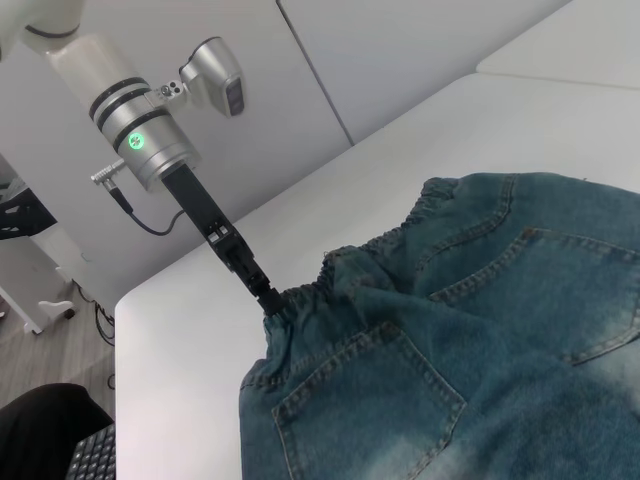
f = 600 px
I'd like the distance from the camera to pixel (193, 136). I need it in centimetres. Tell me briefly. Pixel (193, 136) is at a depth of 79 cm.
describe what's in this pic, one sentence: A robot arm with a slim black gripper is at the elastic waistband of a blue denim garment lying on a white surface.
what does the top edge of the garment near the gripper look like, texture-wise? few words Gathered and ruched, like elastic
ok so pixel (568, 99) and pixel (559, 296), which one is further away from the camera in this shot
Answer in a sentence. From the camera's viewpoint, the farther of pixel (568, 99) and pixel (559, 296) is pixel (568, 99).
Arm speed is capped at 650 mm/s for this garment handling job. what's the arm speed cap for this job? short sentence The arm speed is capped at 650 mm/s.
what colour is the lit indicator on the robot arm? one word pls Green
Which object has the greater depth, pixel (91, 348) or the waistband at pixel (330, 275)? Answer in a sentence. Checking pixel (91, 348) against the waistband at pixel (330, 275), the farther from the camera turns out to be pixel (91, 348).
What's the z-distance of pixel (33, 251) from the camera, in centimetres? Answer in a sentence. From the viewpoint of this photo, pixel (33, 251) is 320 cm away.
